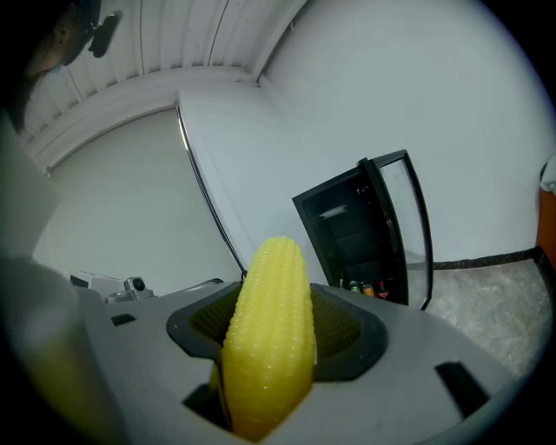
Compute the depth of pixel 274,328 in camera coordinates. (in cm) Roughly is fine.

Approximately 6 cm.

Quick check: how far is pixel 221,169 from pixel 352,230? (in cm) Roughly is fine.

Approximately 104 cm.

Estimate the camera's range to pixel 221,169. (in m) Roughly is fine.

Approximately 0.91 m.

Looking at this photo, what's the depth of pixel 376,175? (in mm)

Approximately 412 mm.

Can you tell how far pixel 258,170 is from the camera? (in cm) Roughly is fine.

Approximately 106 cm.

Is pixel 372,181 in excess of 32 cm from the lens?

Yes.

